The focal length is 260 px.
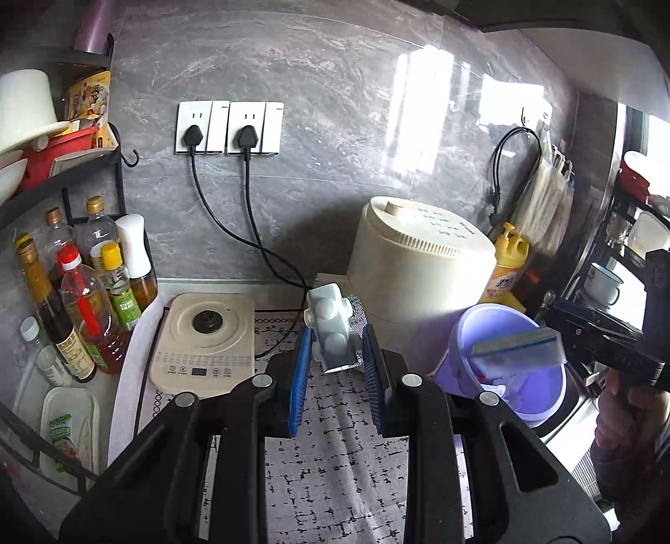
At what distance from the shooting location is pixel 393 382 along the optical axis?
0.262ft

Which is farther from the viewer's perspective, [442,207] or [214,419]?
[442,207]

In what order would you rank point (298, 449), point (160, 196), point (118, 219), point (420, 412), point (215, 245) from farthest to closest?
point (215, 245) → point (160, 196) → point (118, 219) → point (298, 449) → point (420, 412)

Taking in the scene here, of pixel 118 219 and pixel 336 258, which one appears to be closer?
pixel 118 219

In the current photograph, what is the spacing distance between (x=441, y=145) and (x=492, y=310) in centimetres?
32.9

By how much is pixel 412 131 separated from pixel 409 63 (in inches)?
5.39

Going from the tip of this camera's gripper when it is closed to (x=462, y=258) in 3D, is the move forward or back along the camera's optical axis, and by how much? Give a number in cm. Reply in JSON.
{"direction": "forward", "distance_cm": 15.7}

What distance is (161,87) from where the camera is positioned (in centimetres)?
26.7

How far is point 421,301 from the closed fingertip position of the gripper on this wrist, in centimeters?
21.8

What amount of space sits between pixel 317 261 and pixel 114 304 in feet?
1.32

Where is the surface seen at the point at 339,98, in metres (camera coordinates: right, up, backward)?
(0.009, 0.281, -0.360)

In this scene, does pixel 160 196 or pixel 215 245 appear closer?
pixel 160 196

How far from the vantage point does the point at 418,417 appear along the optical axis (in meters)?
0.06

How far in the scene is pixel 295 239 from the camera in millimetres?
483

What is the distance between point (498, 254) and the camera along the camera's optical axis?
555mm

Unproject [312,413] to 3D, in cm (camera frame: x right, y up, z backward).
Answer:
(-3.2, -21.4, -33.8)

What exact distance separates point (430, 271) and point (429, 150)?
0.29 m

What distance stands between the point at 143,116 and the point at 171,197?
16.1cm

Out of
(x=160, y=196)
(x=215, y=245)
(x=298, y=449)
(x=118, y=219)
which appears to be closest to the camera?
(x=298, y=449)

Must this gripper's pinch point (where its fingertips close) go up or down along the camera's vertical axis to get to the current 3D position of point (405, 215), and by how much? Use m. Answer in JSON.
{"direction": "up", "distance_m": 0.109}

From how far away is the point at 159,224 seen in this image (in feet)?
1.29

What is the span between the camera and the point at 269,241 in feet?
1.55

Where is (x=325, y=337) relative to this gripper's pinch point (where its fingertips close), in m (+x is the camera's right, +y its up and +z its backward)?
(-0.004, 0.002, 0.010)

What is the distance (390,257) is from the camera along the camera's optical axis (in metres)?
0.30

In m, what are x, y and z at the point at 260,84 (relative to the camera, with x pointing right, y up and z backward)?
(-0.116, 0.289, -0.318)

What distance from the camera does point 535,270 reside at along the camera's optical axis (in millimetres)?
635

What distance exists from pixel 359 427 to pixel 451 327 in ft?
0.66
